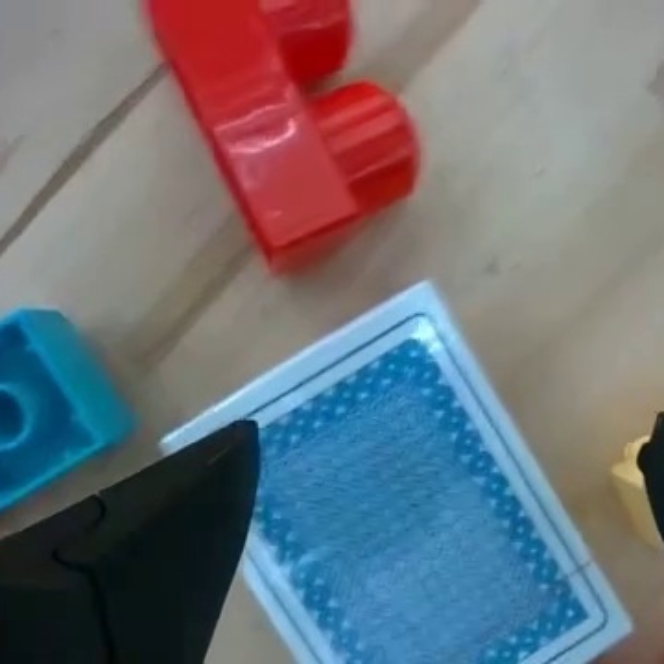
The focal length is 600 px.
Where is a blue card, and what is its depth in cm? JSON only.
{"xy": [417, 559], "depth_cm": 12.8}
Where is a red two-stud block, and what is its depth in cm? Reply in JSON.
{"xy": [314, 155], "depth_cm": 11.2}
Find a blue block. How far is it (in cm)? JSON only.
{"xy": [8, 408], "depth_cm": 11.9}
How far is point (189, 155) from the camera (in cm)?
14.0
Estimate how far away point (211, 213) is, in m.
0.141
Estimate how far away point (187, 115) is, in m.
0.140
